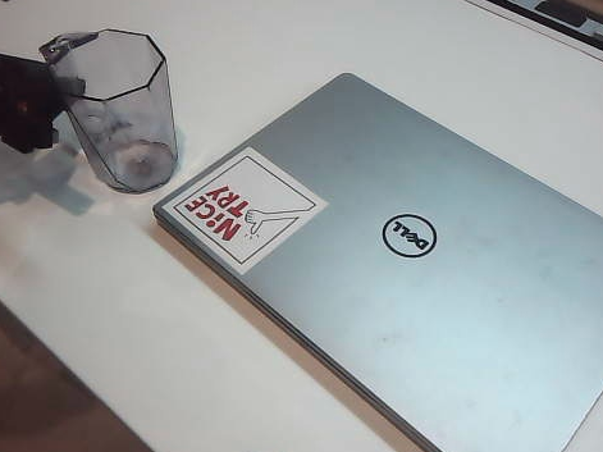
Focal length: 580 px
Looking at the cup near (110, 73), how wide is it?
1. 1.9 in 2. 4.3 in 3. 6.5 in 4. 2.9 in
4.
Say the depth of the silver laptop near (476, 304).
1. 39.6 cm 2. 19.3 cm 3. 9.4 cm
1.
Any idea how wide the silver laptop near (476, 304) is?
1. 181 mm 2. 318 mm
2.
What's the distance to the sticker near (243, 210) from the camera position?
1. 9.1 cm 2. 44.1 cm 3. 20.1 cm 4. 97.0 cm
2.
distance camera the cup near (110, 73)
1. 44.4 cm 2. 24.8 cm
1.
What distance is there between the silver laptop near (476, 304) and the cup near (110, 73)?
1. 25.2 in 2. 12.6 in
2.
